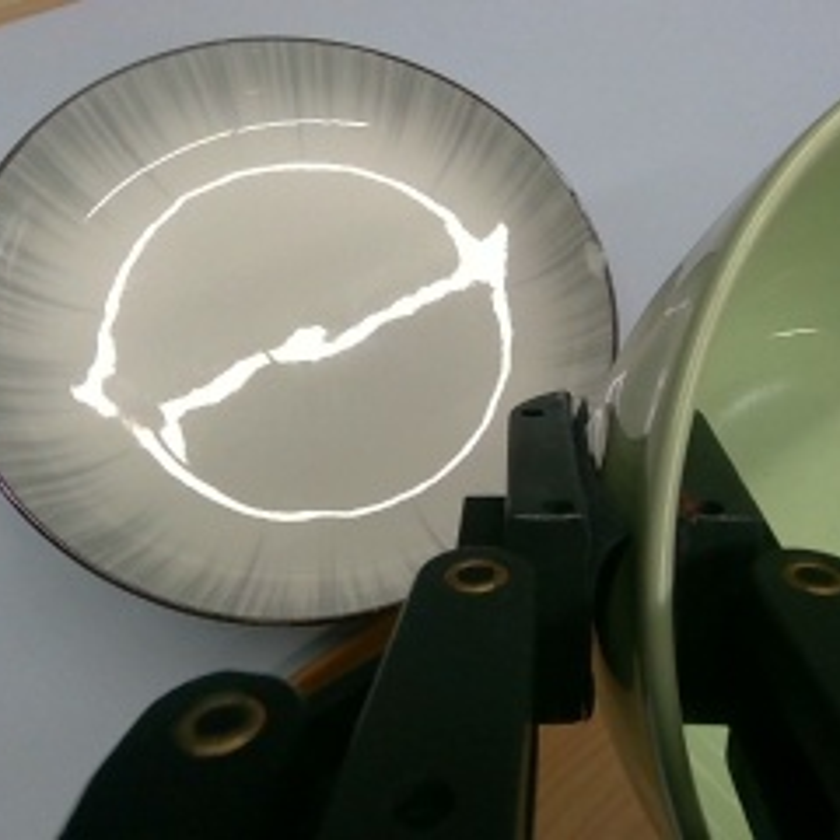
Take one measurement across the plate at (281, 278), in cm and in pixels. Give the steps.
Actual size ≈ 18.0 cm
Edge pixels: (53, 538), (466, 95)
Size in pixels = √((466 − 53)² + (538 − 95)²) = 606 px
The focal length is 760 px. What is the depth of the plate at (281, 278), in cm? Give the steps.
Depth = focal length × actual size ÷ size in pixels = 760 × 18.0 ÷ 606 = 22.6 cm
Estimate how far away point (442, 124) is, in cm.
25.3
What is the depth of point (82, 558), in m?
0.185
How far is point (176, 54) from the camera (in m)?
0.232
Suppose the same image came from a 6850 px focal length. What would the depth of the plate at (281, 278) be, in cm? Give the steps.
Depth = focal length × actual size ÷ size in pixels = 6850 × 18.0 ÷ 606 = 203.5 cm
